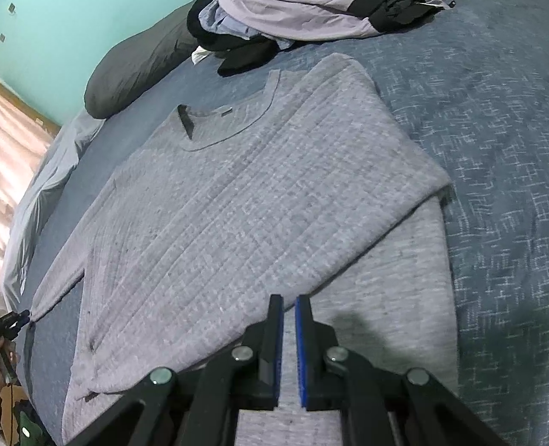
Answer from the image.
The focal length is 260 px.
what depth is the point at <373, 34> at
(A) 31.0 centimetres (B) 17.7 centimetres
A
Depth reading at the point at <269, 89>?
(A) 30.8 centimetres (B) 51.2 centimetres (C) 84.9 centimetres
A
Camera distance of the point at <412, 345>?
(A) 11.5 centimetres (B) 24.2 centimetres
A
How much distance separates the camera from the point at <159, 326>?
(A) 40.4 centimetres (B) 76.1 centimetres (C) 21.5 centimetres
C
